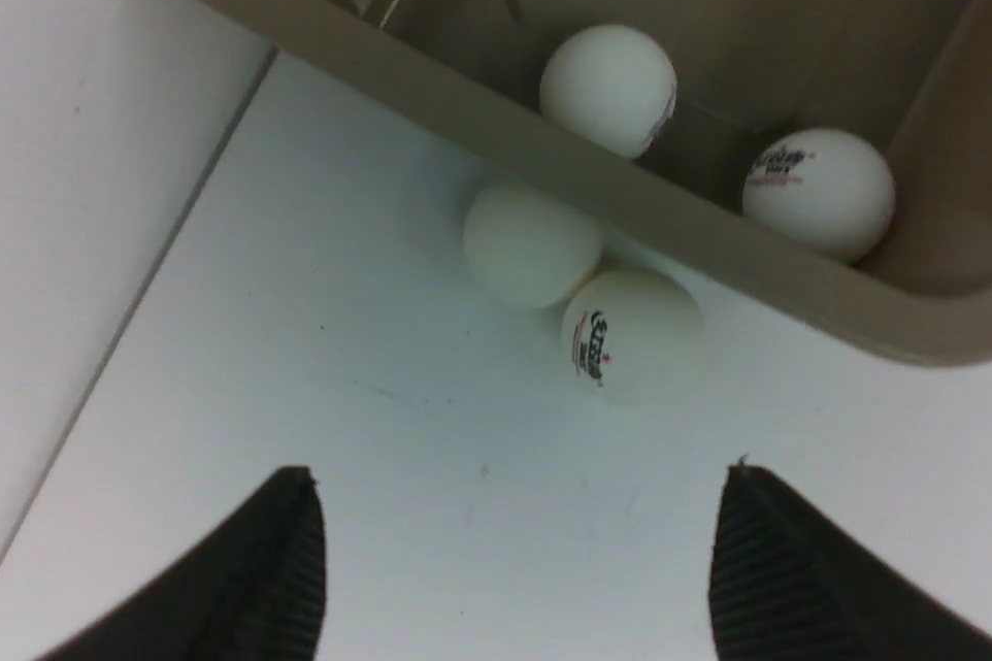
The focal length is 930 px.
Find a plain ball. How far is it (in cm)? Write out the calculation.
Position in the image: (528, 244)
Edge pixels: (465, 218), (586, 279)
Size in pixels = √((586 - 465)² + (279 - 218)²) = 136 px
True size ≈ 3.8 cm
Distance = focal length · true size / size in pixels = 930 · 3.8 / 136 = 26.0 cm
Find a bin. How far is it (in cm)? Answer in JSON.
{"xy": [408, 90], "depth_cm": 20.7}
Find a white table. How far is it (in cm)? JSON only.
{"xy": [346, 403], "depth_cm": 28.2}
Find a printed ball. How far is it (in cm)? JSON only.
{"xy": [634, 330], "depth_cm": 24.5}
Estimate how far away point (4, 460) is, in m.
0.279
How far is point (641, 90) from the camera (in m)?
0.261
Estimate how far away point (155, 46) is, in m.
0.261
